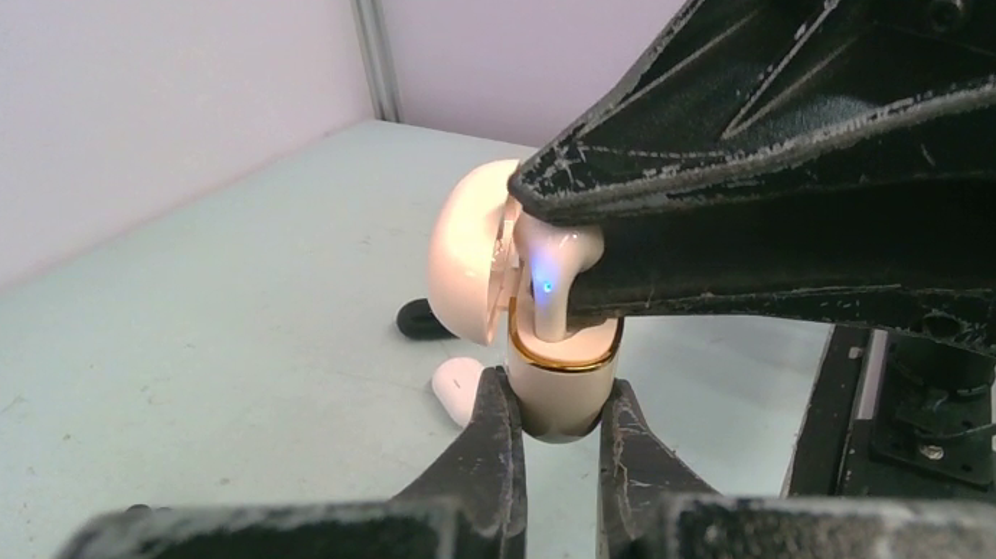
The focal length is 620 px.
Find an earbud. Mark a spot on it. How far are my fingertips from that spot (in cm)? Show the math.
Where the fingertips would meet: pixel (572, 388), depth ≈ 14.9 cm
Earbud: pixel (558, 248), depth ≈ 10.7 cm
Forward = object depth − fingertip depth = 10.7 − 14.9 = -4.2 cm
Right of the fingertips ≈ -0.2 cm
Down from the fingertips ≈ -2.9 cm
Distance = √(forward² + right² + down²) = √((-4.2)² + (-0.2)² + (-2.9)²) = 5.1 cm
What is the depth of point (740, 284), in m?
0.116
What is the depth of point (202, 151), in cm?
71.6
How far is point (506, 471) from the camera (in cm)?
8.8
